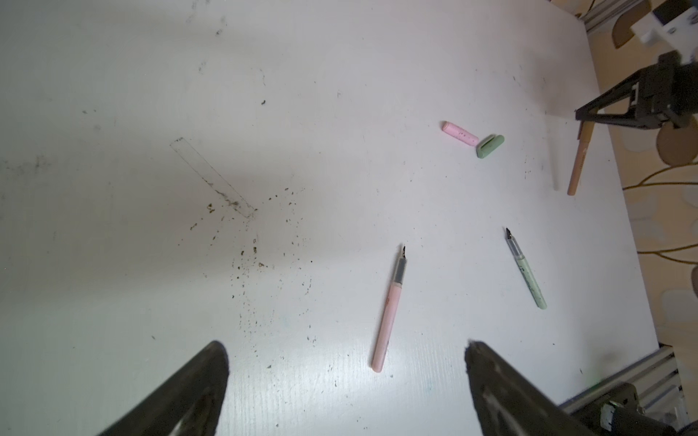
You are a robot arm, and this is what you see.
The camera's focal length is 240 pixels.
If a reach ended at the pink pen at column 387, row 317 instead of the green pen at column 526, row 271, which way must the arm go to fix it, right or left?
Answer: Right
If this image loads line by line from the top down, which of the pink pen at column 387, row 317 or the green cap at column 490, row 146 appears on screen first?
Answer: The green cap
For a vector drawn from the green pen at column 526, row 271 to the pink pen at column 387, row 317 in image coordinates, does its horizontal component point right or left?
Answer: Left
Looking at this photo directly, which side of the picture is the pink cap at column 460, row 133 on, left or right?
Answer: Right
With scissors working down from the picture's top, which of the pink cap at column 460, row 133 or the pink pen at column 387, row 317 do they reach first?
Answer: The pink cap
